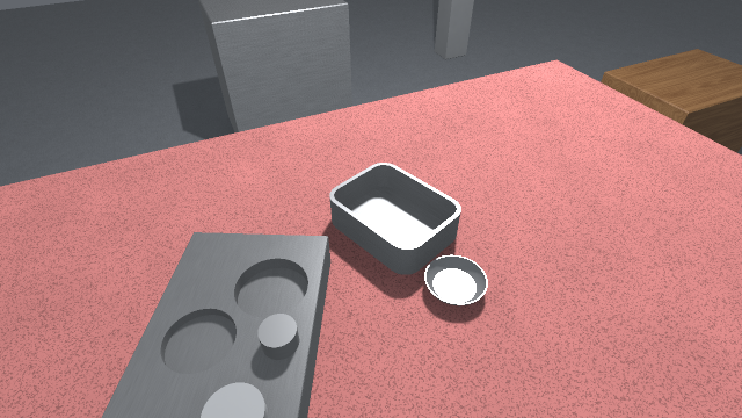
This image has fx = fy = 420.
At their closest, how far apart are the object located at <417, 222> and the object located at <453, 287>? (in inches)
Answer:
Around 0.3 inches
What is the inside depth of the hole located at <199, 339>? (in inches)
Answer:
Around 0.3 inches
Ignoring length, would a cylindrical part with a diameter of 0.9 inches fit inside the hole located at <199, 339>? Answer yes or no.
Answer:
Yes
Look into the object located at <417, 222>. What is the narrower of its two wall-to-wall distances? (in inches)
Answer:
Around 2.9 inches
